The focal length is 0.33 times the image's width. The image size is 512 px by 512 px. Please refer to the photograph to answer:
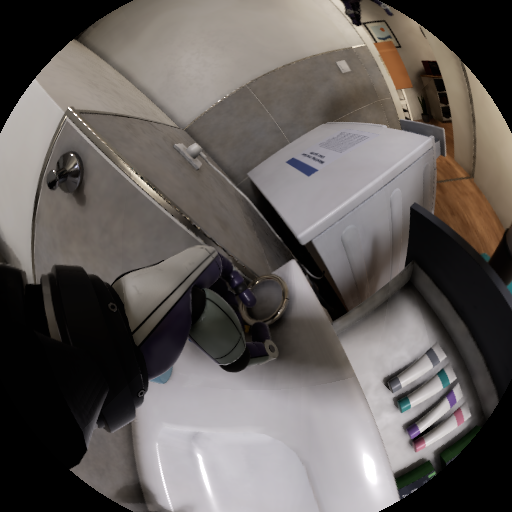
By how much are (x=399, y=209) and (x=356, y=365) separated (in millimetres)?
395

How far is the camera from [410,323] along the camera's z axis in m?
0.25

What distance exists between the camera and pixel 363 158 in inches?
12.68

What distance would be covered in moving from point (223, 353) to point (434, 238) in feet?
1.06

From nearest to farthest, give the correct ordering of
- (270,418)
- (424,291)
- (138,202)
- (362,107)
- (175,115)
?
(270,418), (138,202), (424,291), (175,115), (362,107)

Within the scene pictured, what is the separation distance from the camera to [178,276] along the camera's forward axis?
7.3 cm

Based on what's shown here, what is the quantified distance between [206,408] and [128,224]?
23.5 centimetres

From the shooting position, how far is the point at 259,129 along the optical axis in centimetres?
68.2

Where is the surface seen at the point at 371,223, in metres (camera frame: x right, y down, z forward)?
(0.272, -0.077, 0.334)

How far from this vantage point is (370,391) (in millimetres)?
221

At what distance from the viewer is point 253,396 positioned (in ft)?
0.43

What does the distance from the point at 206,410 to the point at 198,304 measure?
18.1 centimetres

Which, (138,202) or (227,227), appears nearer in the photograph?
(138,202)

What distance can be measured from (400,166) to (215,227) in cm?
41.2

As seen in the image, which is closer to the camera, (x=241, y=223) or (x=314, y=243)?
(x=314, y=243)

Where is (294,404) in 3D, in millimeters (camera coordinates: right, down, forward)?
(33, 129, 106)

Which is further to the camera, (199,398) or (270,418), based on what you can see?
(199,398)

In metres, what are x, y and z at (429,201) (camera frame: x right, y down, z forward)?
(0.566, -0.178, 0.330)

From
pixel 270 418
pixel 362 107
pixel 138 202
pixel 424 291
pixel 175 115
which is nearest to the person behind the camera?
pixel 270 418

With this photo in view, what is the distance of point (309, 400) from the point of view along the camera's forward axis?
102 millimetres

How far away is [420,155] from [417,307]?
373 mm

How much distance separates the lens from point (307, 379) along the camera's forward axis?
0.381 ft

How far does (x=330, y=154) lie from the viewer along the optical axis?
42.1cm
